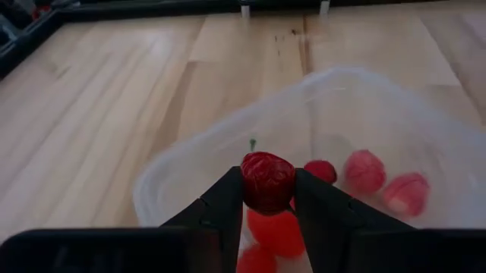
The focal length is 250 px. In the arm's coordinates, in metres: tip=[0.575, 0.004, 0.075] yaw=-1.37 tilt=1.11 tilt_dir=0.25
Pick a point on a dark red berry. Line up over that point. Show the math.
Dark red berry: pixel (267, 182)
Going straight down, the gripper lands at: (267, 181)
Error right in the picture: about -0.001 m
Error up in the picture: about -0.009 m
Picture right, in the arm's axes = (cos(yaw), sin(yaw)) = (cos(-1.37), sin(-1.37)) = (0.199, -0.980)
Picture up, in the arm's axes = (-sin(yaw), cos(yaw)) = (0.980, 0.199)
Move = error right * picture right + error up * picture up = -0.001 * (0.199, -0.980) + (-0.009) * (0.980, 0.199) = (-0.009, -0.001) m
Target = tip + move = (0.575, 0.004) + (-0.009, -0.001) = (0.566, 0.003) m
Distance to move = sqrt((-0.009)^2 + (-0.001)^2) = 0.009 m
Lined up already (within 0.02 m)? 0.009 < 0.02, so yes
